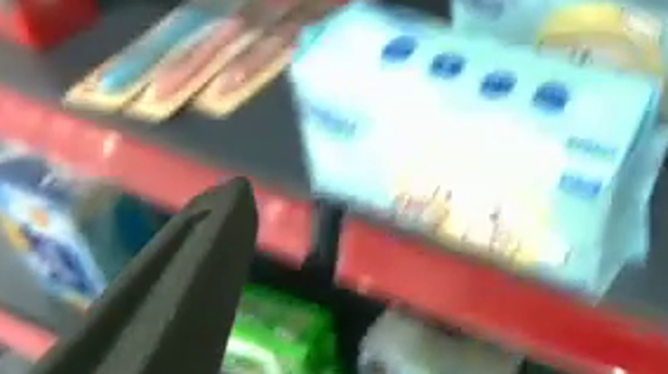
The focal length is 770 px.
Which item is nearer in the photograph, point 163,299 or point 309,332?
point 163,299

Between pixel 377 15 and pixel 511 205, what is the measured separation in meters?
0.145

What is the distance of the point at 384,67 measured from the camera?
43.4 cm

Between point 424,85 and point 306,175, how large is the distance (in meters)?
0.125

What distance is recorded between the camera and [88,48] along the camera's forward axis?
2.140ft

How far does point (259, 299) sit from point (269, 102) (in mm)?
308

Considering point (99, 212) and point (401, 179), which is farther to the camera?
point (99, 212)

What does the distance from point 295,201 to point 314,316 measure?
319 mm

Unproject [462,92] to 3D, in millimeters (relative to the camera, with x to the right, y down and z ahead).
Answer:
(69, -50, 412)

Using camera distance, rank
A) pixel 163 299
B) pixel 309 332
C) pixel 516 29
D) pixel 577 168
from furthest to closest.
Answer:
pixel 309 332
pixel 516 29
pixel 577 168
pixel 163 299

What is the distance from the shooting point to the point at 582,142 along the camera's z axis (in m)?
0.373

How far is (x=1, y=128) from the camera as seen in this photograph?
25.76 inches

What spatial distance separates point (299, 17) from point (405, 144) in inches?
10.15

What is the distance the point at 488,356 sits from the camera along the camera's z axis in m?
0.637

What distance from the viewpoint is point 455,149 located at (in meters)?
0.408

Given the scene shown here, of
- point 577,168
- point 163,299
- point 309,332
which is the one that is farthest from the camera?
point 309,332

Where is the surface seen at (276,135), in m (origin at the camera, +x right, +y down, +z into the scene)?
(-0.037, -0.034, 0.552)

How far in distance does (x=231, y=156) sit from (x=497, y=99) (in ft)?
0.672

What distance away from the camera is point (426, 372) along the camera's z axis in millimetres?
635

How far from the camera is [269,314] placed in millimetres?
815

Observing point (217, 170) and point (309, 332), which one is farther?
point (309, 332)

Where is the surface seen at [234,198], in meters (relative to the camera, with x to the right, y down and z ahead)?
(-0.015, 0.002, 0.128)

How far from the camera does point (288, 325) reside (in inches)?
31.60
